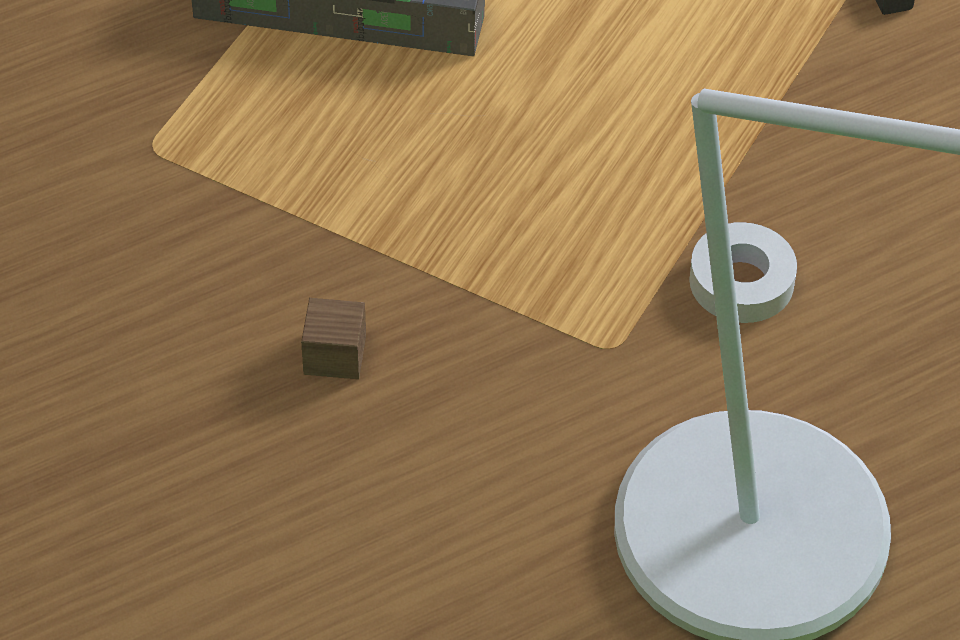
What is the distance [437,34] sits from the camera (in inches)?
72.25

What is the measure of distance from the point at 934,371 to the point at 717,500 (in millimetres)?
181

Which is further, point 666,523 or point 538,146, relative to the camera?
point 538,146

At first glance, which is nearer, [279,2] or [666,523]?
[666,523]

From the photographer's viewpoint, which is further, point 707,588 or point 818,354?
point 818,354

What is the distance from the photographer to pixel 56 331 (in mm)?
1700

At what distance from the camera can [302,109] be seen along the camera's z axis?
5.958ft

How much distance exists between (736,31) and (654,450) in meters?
0.372

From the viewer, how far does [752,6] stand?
6.164ft

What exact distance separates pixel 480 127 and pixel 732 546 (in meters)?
0.374

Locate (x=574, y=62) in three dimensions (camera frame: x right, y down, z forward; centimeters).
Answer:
(6.4, -17.6, 184.5)

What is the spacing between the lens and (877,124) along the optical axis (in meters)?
1.299

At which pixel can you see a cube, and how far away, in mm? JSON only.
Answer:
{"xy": [333, 338], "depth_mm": 1655}

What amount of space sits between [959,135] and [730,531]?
386 millimetres

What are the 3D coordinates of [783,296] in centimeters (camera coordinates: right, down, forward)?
(19.1, -1.5, 170.4)

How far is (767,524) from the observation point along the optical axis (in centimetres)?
159.5

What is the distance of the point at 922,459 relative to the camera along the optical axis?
5.402ft

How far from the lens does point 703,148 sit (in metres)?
1.368
